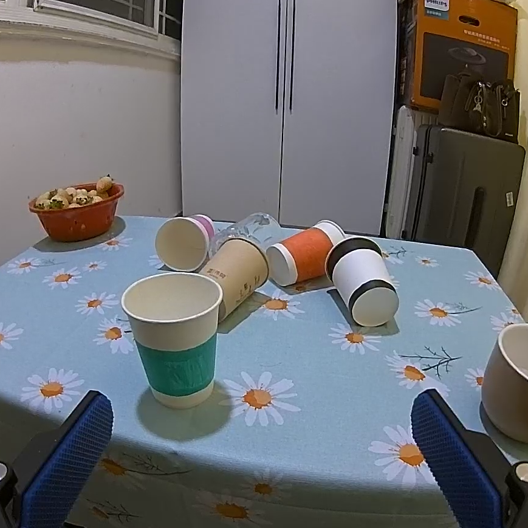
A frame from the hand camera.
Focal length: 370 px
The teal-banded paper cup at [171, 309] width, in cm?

6.1 centimetres

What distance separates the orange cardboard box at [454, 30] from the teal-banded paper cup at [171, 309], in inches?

58.1 inches

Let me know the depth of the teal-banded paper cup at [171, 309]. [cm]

29.8 centimetres

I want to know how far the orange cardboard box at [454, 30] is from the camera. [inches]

39.6 inches

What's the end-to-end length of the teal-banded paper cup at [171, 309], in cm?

10.5 centimetres

